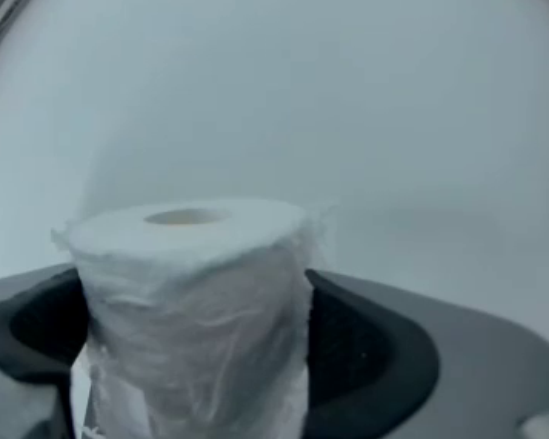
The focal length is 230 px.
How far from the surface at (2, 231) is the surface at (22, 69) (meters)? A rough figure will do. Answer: 0.57m
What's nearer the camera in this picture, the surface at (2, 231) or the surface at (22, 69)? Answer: the surface at (2, 231)
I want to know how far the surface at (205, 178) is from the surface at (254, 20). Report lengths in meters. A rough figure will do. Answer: 0.26m
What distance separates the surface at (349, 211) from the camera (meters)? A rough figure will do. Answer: 0.25m
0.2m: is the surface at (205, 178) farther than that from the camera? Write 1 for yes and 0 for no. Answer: 1
